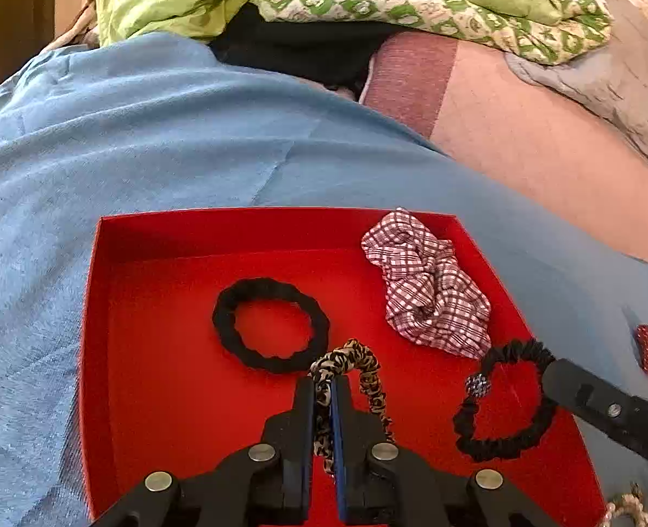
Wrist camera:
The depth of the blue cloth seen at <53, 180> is 18.1 cm.
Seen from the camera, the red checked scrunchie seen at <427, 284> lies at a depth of 18.0 cm.
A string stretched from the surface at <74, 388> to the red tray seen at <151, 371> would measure 4.3 cm.
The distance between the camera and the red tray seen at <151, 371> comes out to 13.4 cm.
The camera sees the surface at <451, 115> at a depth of 42.1 cm.
